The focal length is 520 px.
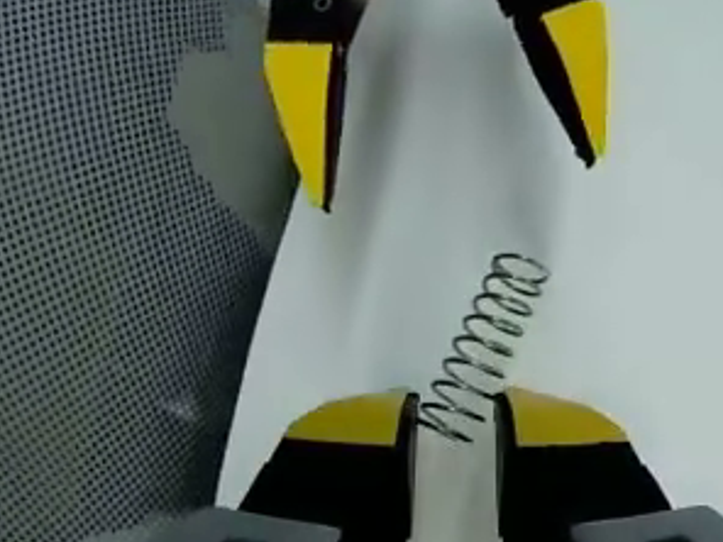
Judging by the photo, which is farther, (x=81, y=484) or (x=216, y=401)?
(x=216, y=401)

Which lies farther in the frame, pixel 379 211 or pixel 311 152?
pixel 379 211

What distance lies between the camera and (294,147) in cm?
14.9

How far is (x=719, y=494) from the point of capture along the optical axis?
0.158 meters

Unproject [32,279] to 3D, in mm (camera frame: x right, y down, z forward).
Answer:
(-137, 11, 185)

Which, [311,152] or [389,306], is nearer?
[311,152]

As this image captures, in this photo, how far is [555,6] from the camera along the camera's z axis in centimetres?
12.8

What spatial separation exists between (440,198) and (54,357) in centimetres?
18.7

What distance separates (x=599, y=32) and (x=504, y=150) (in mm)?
104

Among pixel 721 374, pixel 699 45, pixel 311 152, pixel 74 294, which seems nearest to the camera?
pixel 311 152

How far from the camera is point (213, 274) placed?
258mm

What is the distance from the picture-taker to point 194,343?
0.251 metres

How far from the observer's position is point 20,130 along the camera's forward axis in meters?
0.172

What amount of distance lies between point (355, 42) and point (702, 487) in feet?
0.946

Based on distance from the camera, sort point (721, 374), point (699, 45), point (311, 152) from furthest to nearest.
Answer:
point (699, 45) → point (721, 374) → point (311, 152)

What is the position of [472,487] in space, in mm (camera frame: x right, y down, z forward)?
(39, 85, 186)

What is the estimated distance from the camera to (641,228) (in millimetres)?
204

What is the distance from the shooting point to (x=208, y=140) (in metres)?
0.244

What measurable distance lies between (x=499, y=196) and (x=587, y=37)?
0.102 m

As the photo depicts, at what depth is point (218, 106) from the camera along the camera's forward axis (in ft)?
0.801

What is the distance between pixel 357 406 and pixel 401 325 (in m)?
0.108

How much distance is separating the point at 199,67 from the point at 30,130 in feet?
0.300

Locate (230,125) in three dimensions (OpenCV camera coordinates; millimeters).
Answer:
(-68, -71, 251)
